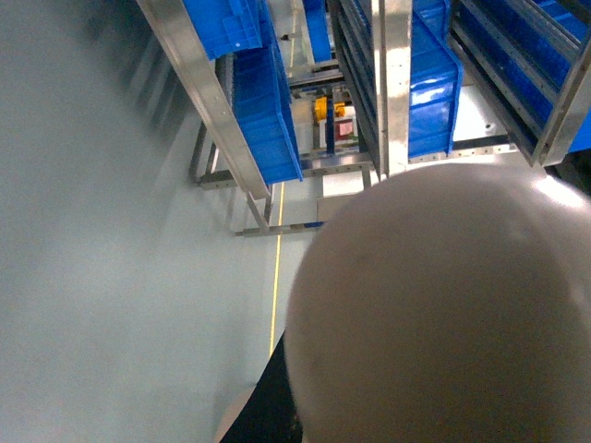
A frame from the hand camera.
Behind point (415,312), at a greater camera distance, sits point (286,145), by 1.269 m.
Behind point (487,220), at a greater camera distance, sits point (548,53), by 1.134 m.
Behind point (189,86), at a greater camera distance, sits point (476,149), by 0.374 m.
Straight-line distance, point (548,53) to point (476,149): 0.381 m.
